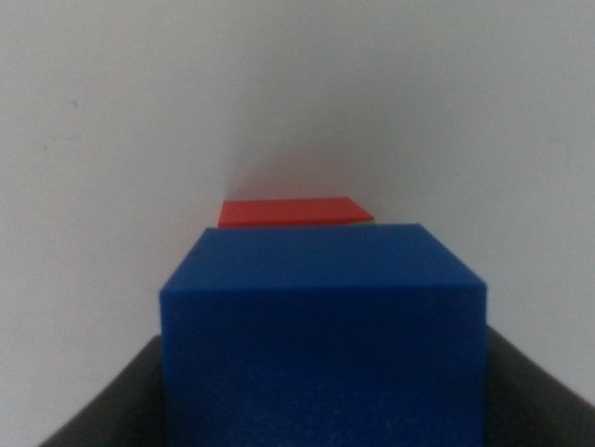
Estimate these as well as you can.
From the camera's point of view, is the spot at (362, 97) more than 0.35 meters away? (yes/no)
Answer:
no
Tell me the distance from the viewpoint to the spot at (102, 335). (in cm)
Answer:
I'd estimate 23.8 centimeters.
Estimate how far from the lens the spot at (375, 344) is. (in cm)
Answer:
The camera is 9.2 centimeters from the spot at (375, 344).
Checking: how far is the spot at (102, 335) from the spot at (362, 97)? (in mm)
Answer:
Looks like 134 millimeters.
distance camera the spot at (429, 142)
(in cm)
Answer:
23.2 centimeters or so.
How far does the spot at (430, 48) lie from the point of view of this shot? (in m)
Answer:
I'd say 0.227 meters.
